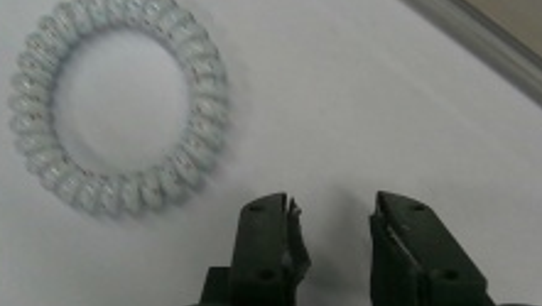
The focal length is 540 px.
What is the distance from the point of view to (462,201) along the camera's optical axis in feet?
0.389

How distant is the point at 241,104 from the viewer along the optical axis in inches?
5.06

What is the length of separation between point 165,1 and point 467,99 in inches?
2.96

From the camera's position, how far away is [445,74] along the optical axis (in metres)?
0.123

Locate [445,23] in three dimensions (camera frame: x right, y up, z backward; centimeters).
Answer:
(4.0, 3.0, -12.5)

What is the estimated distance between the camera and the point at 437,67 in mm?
124

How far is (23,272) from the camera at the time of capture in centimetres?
13.0

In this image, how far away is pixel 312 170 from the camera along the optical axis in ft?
0.407

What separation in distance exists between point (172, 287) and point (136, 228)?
1.7cm

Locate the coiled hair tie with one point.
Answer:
(121, 99)

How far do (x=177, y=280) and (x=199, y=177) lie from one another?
0.025 metres

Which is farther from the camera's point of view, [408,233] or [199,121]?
[199,121]

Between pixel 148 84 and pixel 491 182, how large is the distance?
84 mm

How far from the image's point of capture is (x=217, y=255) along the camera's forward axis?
0.406 ft

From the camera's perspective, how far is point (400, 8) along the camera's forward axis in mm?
127

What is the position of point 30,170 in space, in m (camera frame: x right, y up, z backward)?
(-0.059, -0.004, -0.133)
